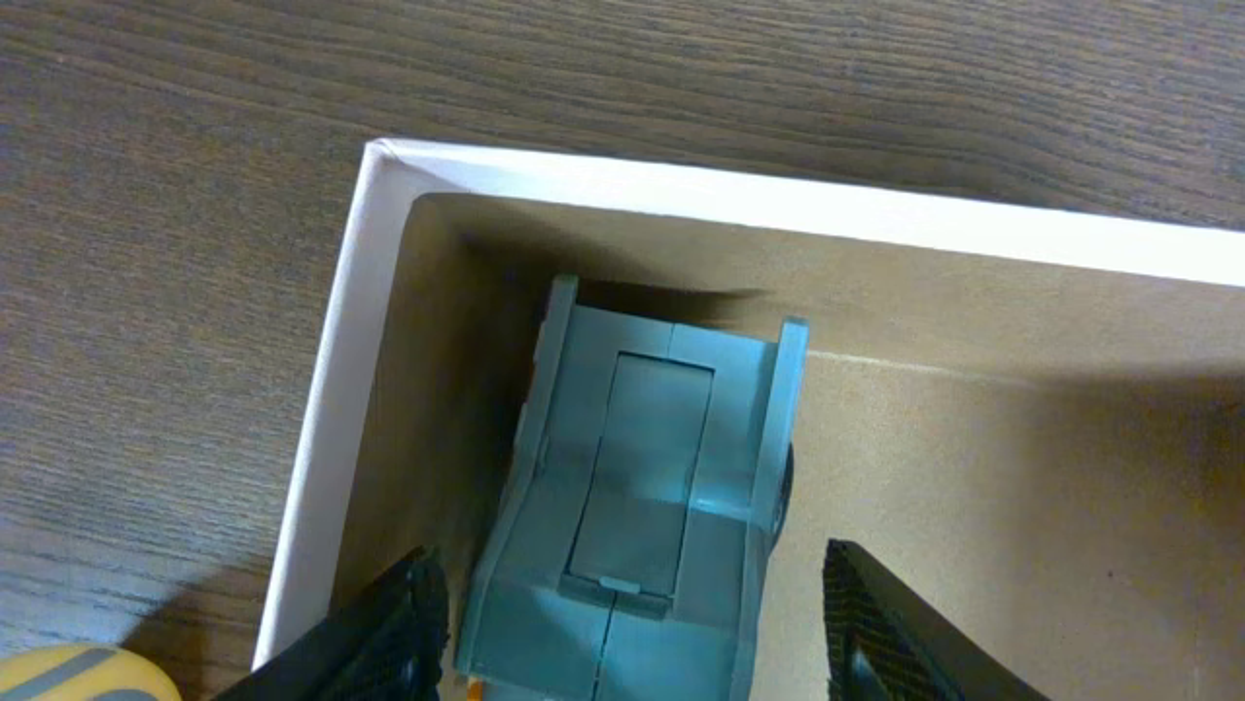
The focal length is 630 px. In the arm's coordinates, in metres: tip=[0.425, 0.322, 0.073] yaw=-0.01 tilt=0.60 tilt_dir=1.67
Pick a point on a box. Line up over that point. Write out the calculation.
Box: at (1022, 425)
Where the gripper would land: (619, 570)
Offset right in the image ≈ 0.103 m
Offset up in the image ≈ 0.027 m
Image right, in the arm's axes = (cos(yaw), sin(yaw)) = (cos(-0.01), sin(-0.01)) = (1.000, -0.010)
Image up, in the arm's axes = (-sin(yaw), cos(yaw)) = (0.010, 1.000)
Move = offset right × image right + offset up × image up = 0.103 × (1.000, -0.010) + 0.027 × (0.010, 1.000) = (0.103, 0.026) m
Goal = tip + move = (0.425, 0.322) + (0.103, 0.026) = (0.528, 0.348) m
Distance to move = √(0.103² + 0.026²) = 0.106 m
Already lined up (within 0.02 m)? 0.106 ≥ 0.02, so no
